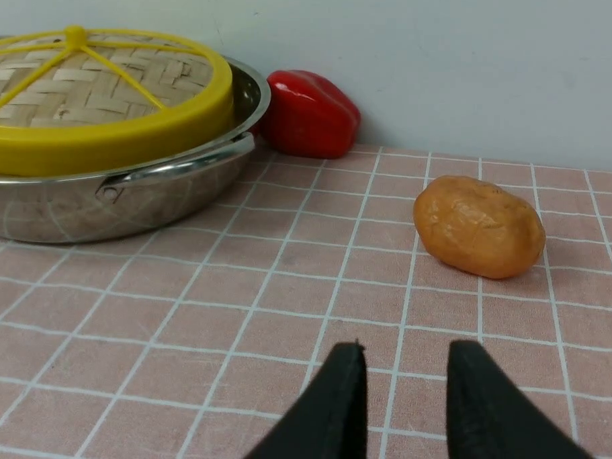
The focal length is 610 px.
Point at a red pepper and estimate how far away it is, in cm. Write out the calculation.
Location: (310, 121)
Edges: (305, 156), (317, 75)
Apparent span = √((317 - 305)² + (156 - 75)²) = 82 px
Physical span ≈ 7.5 cm
Depth = focal length × physical span / apparent span = 610 × 7.5 / 82 = 55.8 cm
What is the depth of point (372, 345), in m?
0.360
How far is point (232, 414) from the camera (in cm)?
31.3
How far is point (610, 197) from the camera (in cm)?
51.9
